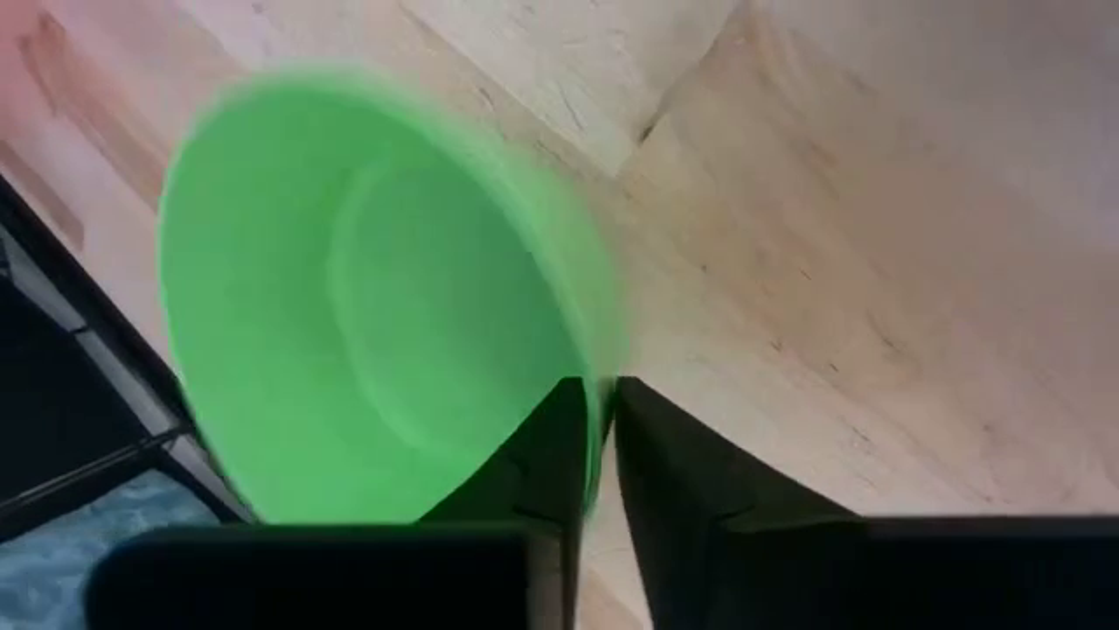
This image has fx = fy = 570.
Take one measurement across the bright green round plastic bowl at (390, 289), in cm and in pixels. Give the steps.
Physical size ~ 10.8 cm
Edges: (163, 297), (618, 297)
Size in pixels = 618 - 163 = 455 px
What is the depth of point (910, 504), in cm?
11.7
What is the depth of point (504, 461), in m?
0.072
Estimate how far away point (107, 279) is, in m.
0.249
